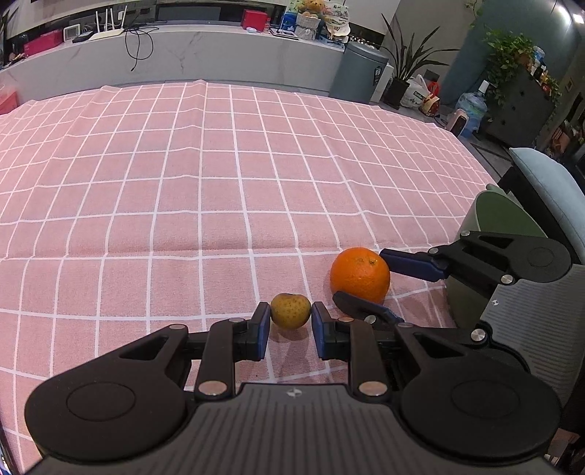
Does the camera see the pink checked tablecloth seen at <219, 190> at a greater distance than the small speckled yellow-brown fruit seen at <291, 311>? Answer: yes
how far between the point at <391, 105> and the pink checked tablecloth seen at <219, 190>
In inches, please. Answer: Around 76.4 inches, point to point.
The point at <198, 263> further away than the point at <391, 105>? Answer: no
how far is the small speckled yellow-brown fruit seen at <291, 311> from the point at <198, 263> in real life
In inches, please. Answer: My estimate is 3.3 inches.
